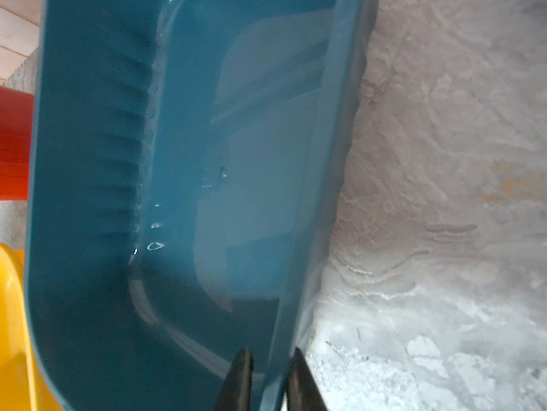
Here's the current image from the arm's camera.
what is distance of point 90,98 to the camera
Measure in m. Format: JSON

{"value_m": 0.160}

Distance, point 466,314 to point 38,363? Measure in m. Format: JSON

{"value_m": 0.203}

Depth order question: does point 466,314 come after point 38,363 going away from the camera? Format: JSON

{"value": false}

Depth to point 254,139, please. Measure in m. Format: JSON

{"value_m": 0.149}

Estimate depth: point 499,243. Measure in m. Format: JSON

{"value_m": 0.102}

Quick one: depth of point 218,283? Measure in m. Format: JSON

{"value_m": 0.162}

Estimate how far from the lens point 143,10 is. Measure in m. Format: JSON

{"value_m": 0.170}

